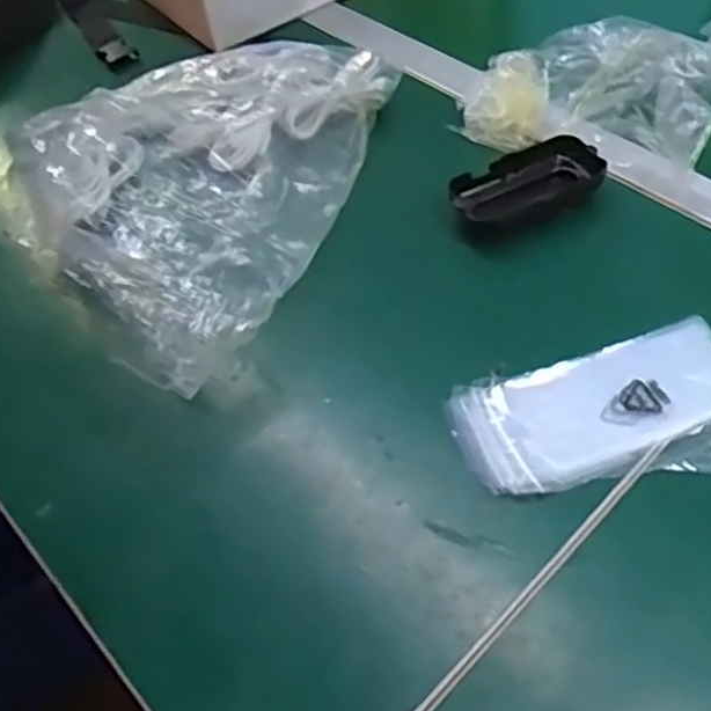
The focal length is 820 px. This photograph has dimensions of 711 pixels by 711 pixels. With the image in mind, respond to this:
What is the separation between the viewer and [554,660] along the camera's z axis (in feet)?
1.277

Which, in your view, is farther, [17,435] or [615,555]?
[17,435]

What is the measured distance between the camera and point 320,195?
0.604m

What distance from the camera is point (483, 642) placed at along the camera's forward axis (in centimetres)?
39.8

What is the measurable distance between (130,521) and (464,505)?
18.6 centimetres

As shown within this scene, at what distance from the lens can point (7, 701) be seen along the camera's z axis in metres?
1.155

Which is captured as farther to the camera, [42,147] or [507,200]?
[507,200]

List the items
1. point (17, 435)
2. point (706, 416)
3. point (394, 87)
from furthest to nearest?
point (394, 87) → point (17, 435) → point (706, 416)

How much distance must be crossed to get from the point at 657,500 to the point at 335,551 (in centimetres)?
17.2

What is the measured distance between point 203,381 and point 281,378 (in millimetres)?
51

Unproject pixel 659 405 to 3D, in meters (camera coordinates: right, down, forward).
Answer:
(0.175, 0.029, 0.460)

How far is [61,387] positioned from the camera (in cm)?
55.6

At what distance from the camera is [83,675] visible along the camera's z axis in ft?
3.952

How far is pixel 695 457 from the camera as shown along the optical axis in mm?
435

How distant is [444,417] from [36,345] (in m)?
0.296

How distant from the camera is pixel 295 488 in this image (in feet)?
1.516

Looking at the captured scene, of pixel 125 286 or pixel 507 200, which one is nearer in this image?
pixel 125 286

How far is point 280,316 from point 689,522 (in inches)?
10.54

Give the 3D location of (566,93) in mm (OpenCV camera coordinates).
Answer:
(168, -209, 628)

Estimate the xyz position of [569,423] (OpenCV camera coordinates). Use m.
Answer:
(0.122, 0.039, 0.463)

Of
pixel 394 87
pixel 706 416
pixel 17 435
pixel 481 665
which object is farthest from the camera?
pixel 394 87

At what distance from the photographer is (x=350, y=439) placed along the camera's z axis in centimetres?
47.6

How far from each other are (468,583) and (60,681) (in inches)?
37.83
